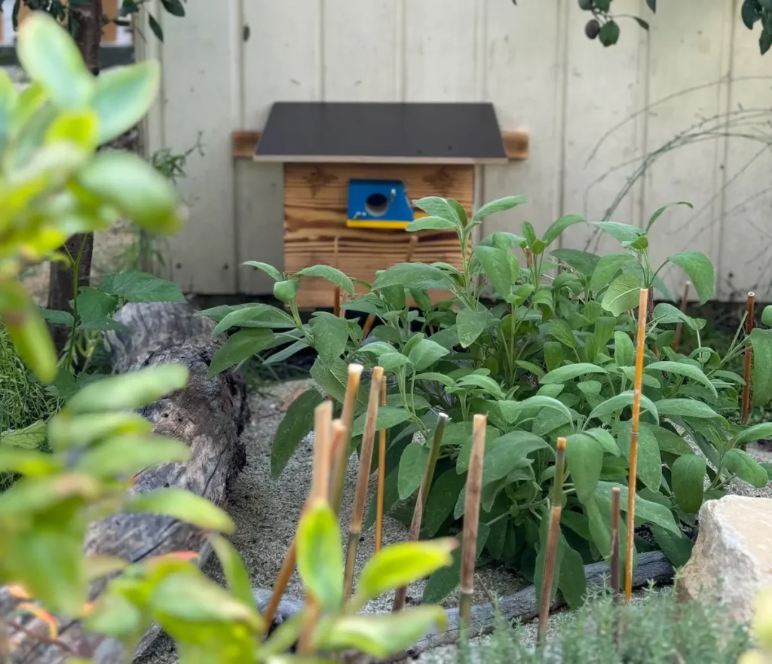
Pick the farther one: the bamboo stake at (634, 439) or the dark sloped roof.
dark sloped roof
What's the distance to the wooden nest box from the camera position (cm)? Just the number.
257
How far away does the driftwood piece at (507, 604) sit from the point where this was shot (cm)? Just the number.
174
